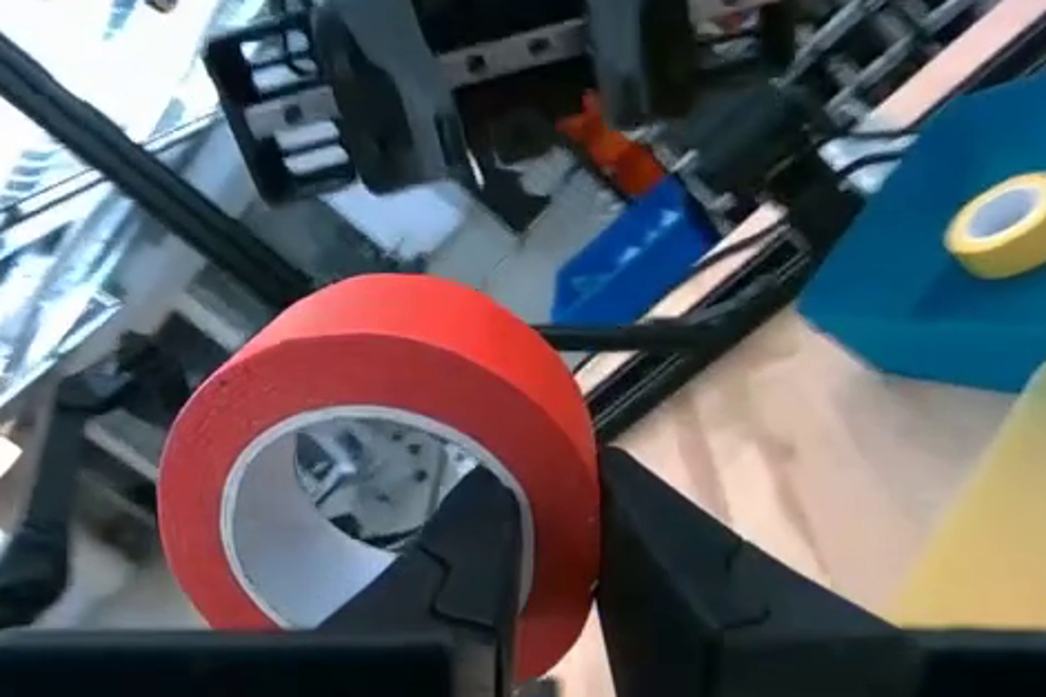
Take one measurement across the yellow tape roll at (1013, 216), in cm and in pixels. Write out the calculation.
True span ~ 5.5 cm
Edges: (992, 187), (1036, 266)
Span in the image = sqrt((1036 - 992)**2 + (266 - 187)**2) = 90 px
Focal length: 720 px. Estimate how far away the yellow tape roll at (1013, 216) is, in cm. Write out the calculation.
Depth = focal length * true span / span in the image = 720 * 5.5 / 90 = 44.0 cm
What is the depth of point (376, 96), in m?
0.22
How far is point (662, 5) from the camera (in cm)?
20.6
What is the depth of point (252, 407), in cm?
8.9
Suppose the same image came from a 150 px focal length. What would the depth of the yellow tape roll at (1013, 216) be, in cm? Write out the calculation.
Depth = focal length * true span / span in the image = 150 * 5.5 / 90 = 9.2 cm
